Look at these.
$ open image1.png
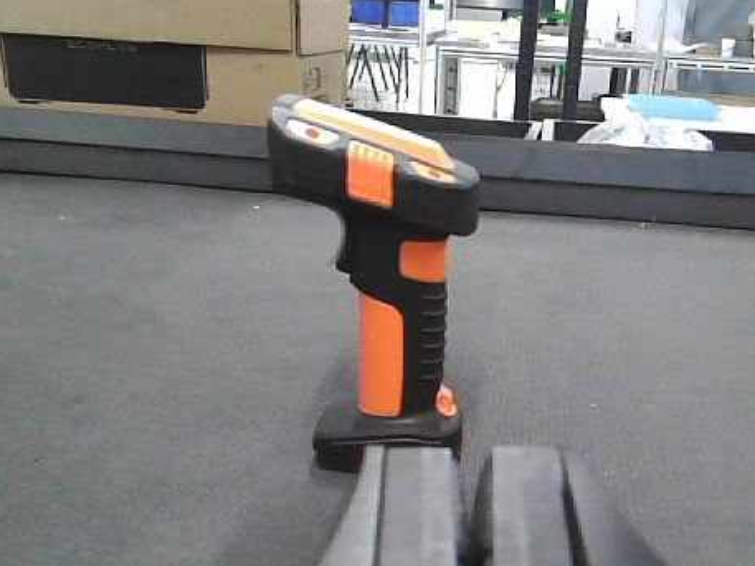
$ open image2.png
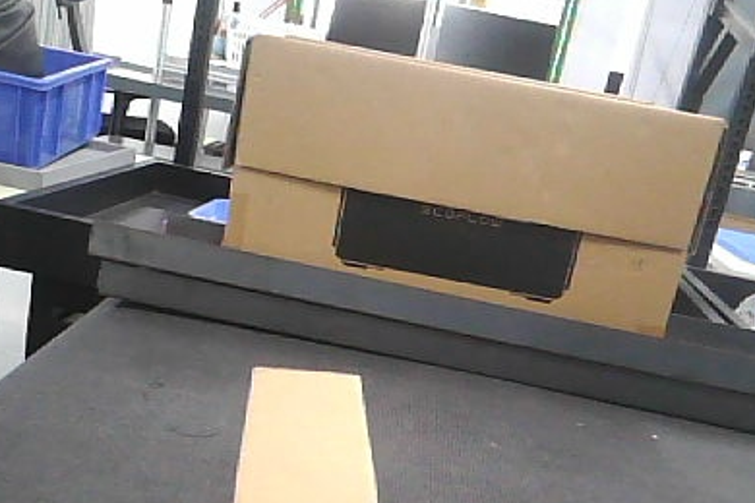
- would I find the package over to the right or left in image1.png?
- left
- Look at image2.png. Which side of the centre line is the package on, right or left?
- right
